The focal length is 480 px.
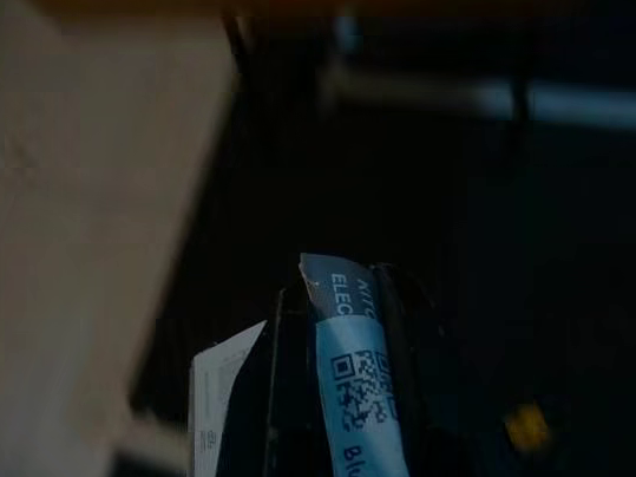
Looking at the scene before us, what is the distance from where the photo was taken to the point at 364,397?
7.4 cm

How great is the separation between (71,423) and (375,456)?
1.020 meters

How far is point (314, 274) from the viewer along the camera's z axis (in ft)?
0.309

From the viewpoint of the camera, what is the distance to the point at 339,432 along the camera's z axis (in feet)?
0.234

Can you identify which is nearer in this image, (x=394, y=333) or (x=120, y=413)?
(x=394, y=333)

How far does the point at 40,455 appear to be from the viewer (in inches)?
35.75

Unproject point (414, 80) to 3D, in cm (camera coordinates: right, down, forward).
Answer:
(18.2, -29.8, 89.6)

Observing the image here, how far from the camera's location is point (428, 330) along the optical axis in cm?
8.1

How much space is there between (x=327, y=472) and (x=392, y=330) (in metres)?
0.025

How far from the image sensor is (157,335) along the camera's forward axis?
33.63 inches

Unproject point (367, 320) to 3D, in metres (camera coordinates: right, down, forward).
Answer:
(0.009, 0.014, 0.085)

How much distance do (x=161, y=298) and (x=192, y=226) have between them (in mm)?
146

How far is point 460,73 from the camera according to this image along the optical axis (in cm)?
87.9

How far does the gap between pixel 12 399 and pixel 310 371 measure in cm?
113.5

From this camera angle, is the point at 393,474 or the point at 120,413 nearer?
the point at 393,474

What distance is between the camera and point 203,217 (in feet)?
2.986

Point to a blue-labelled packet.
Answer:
(354, 394)
